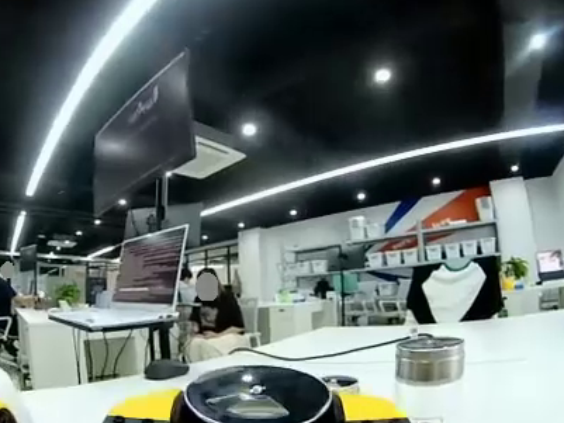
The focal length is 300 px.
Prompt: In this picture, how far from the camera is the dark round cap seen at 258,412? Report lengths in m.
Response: Approximately 0.079 metres.

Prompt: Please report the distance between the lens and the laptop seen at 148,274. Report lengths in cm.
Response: About 77.9 centimetres from the camera.

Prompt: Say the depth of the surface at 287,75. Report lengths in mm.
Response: Its depth is about 2687 millimetres.

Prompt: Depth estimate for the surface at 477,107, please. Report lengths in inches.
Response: Approximately 118.7 inches.

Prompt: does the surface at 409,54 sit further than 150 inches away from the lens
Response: Nope.

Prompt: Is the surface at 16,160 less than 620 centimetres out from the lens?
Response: Yep.

